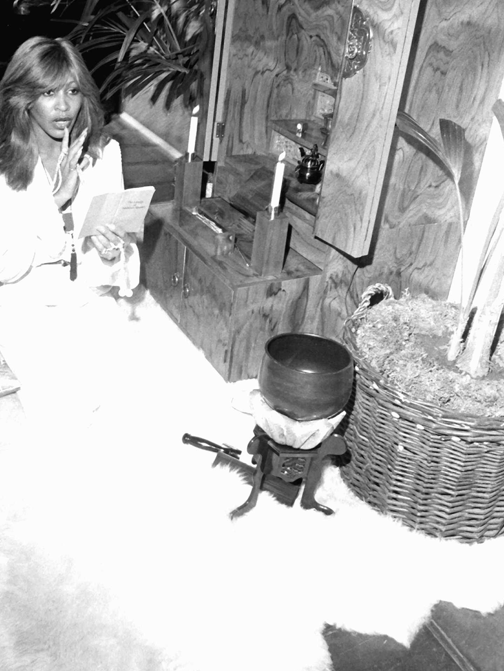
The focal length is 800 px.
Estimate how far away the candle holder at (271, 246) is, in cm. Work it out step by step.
Opposite edges: (269, 207), (261, 275)
Actual size ≈ 23.1 cm
Size in pixels = √((269 − 261)² + (275 − 207)²) = 68 px
Depth = focal length × actual size / size in pixels = 800 × 23.1 / 68 = 271.8 cm
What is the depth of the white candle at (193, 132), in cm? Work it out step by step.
Opposite edges: (196, 105), (189, 159)
Actual size ≈ 21.8 cm
Size in pixels = √((196 − 189)² + (159 − 105)²) = 54 px
Depth = focal length × actual size / size in pixels = 800 × 21.8 / 54 = 323.0 cm
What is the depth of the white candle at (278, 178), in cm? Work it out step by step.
Opposite edges: (282, 151), (273, 212)
Actual size ≈ 20.3 cm
Size in pixels = √((282 − 273)² + (212 − 151)²) = 62 px
Depth = focal length × actual size / size in pixels = 800 × 20.3 / 62 = 261.9 cm
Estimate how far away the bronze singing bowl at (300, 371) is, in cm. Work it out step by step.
Opposite edges: (258, 377), (354, 377)
Actual size ≈ 24.4 cm
Size in pixels = 354 − 258 = 96 px
Depth = focal length × actual size / size in pixels = 800 × 24.4 / 96 = 203.3 cm
